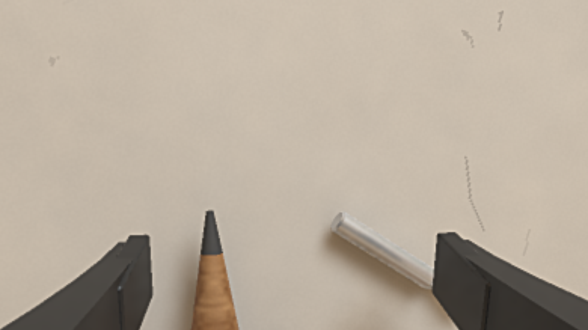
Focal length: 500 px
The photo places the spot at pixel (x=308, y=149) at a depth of 138 millimetres.
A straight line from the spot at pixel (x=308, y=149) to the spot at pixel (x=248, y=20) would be 38 millimetres long.
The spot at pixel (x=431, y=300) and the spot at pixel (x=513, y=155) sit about 49 millimetres from each other.
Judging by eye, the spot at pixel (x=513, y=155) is 152 millimetres from the camera.
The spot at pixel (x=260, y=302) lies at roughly 137 millimetres from the camera.
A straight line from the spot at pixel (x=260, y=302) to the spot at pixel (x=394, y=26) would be 85 millimetres long.
